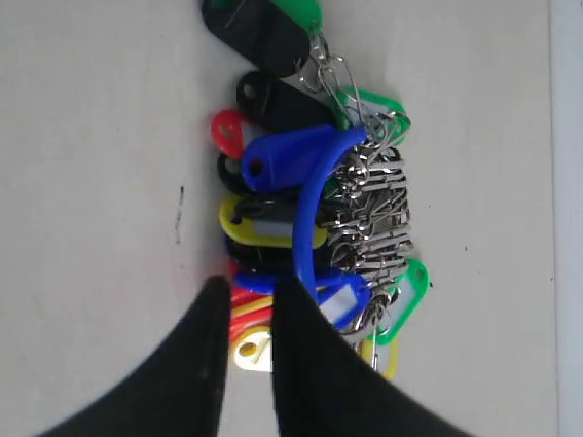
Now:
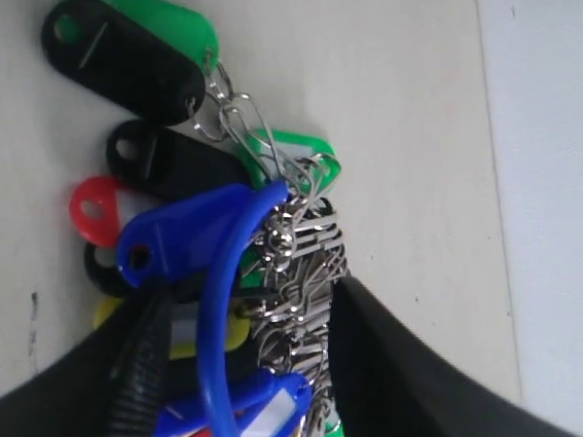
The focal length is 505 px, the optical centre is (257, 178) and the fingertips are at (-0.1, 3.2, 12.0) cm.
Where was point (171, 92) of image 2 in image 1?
[284, 51]
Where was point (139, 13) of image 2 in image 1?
out of view
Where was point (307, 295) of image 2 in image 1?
[373, 222]
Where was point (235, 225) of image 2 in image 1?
[325, 153]
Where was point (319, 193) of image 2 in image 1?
[390, 143]
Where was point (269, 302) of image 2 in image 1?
[343, 216]
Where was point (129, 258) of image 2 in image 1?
[248, 169]
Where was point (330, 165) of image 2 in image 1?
[401, 122]
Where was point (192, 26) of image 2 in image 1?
[304, 2]
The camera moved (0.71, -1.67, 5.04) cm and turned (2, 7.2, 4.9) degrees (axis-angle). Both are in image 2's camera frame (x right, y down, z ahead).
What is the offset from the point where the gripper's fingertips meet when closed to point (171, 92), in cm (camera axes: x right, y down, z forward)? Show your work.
Same point in image 1: (284, 51)
Lens distortion: small
Corrected for the turn = (284, 51) rotated by (-2, -7.2, -4.9) degrees = (210, 70)
Shift in x = 210 - 171 = 39 px
Pixels from centre = 210 - 257 = -47 px
Depth = (focal length × move right - pixels from centre × move ahead) / shift = (505 × 0.71 - (-47) × 5.04) / 39 = (358.55 - (-236.88)) / 39 = 595.43 / 39 = 15.3 cm
Right of the camera = (x - centre x) × depth / focal length = (171 - 257) × 15.3 / 505 = -2.6 cm
Down from the camera = (y - centre y) × depth / focal length = (92 - 178) × 15.3 / 505 = -2.6 cm
From the fingertips = (right, down, depth) - fingertips = (-2.6, -2.6, 15.3) - (-0.1, 3.2, 12.0) = (-2.5, -5.8, 3.3) cm
Would the fingertips close on that exact spot? no
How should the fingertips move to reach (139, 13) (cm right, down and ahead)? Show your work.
Same point in image 1: out of view, so can't triangulate
Depth ≈ 14.0 cm
Right of the camera = (x - centre x) × depth / focal length = (139 - 257) × 14.0 / 505 = -3.3 cm
Down from the camera = (y - centre y) × depth / focal length = (13 - 178) × 14.0 / 505 = -4.6 cm
From the fingertips = (right, down, depth) - fingertips = (-3.3, -4.6, 14.0) - (-0.1, 3.2, 12.0) = (-3.2, -7.8, 2.0) cm
Would the fingertips close on that exact spot? no
